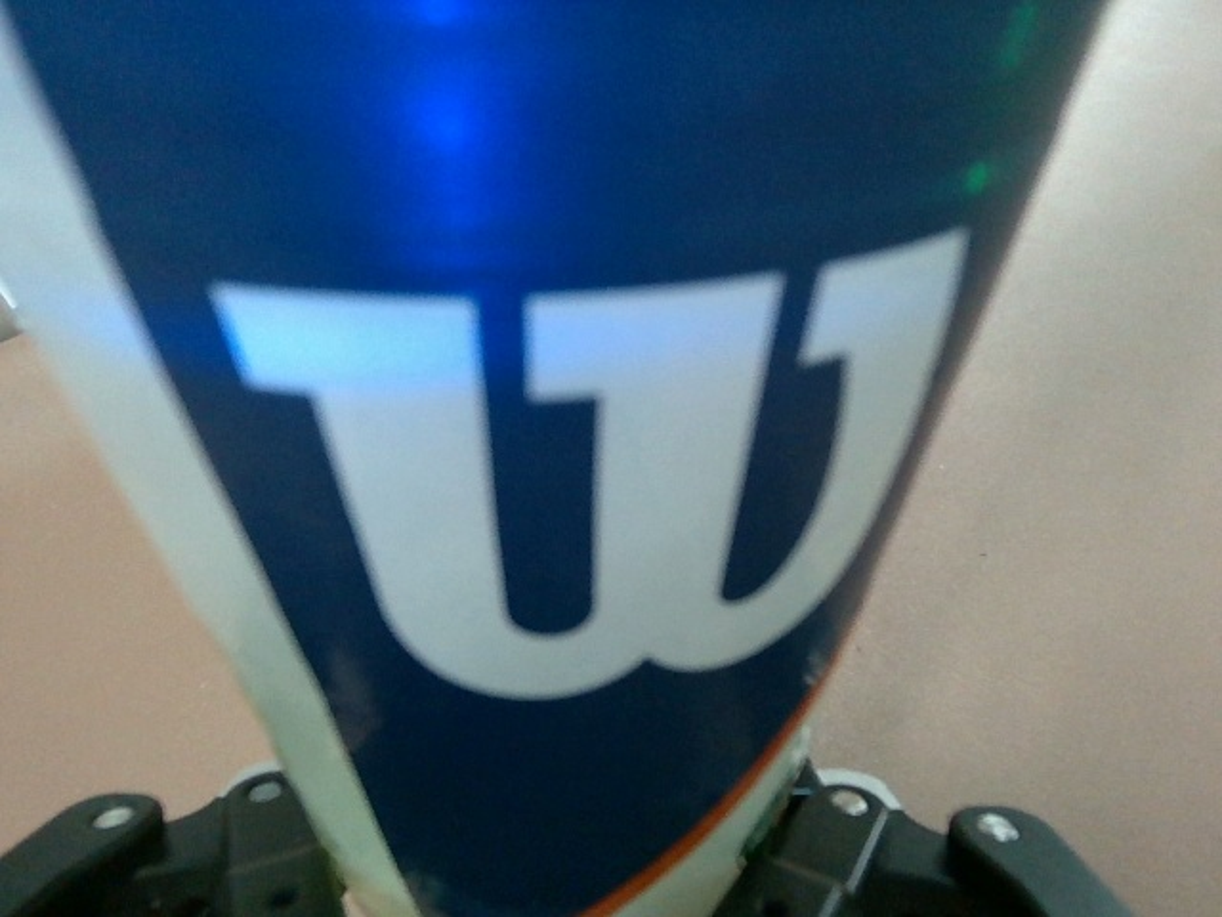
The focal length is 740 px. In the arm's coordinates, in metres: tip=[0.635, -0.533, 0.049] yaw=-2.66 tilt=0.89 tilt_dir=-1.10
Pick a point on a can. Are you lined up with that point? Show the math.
Can: at (503, 344)
Spot straight below the gripper: (578, 821)
Offset right in the image ≈ 0.003 m
Offset up in the image ≈ -0.037 m, after correcting for the viewing angle (in raw pixels, the point is above the landing spot)
Image right, in the arm's axes = (cos(yaw), sin(yaw)) = (cos(-2.66), sin(-2.66)) = (-0.886, -0.463)
Image up, in the arm's axes = (-sin(yaw), cos(yaw)) = (0.463, -0.886)
Move = offset right × image right + offset up × image up = 0.003 × (-0.886, -0.463) + (-0.037) × (0.463, -0.886) = (-0.020, 0.031) m
New position = tip + move = (0.635, -0.533) + (-0.020, 0.031) = (0.615, -0.502) m
Distance to move = √((-0.020)² + 0.031²) = 0.037 m
Lined up (within 0.02 m)? 0.037 ≥ 0.02, so no
